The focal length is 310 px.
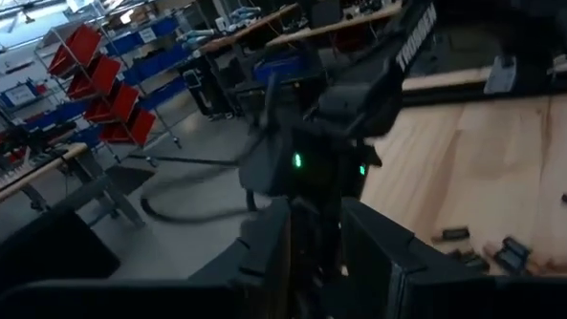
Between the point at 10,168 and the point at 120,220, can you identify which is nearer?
the point at 10,168

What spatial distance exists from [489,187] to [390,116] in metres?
0.28

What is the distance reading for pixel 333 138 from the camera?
0.934 feet

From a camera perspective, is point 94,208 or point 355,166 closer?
point 355,166

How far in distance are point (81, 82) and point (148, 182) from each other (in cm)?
138.4

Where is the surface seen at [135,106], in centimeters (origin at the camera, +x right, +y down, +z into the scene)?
(-176.3, -63.1, 364.9)

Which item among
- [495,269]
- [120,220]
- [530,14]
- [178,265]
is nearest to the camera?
[495,269]

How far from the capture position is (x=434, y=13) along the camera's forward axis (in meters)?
0.36

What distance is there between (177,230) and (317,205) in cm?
230.2

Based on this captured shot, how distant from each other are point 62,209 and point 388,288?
2.50m

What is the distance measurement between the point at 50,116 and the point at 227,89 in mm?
2772

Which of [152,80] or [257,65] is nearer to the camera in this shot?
[257,65]

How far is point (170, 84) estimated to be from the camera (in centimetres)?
540.3

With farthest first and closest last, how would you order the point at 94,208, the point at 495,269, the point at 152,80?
the point at 152,80
the point at 94,208
the point at 495,269

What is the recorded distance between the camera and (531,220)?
0.40 m

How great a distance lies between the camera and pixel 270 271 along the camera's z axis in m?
0.06

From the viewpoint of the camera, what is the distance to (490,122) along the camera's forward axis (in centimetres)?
60.1

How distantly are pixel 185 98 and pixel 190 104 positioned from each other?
10.17 inches

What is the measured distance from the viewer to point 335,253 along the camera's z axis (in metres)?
0.29

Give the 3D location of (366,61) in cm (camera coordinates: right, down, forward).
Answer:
(9.3, -10.9, 34.5)

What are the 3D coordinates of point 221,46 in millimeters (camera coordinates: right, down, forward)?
(-721, -1311, 3565)

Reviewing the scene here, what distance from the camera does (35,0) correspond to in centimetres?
443.7

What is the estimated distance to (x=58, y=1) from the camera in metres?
4.64
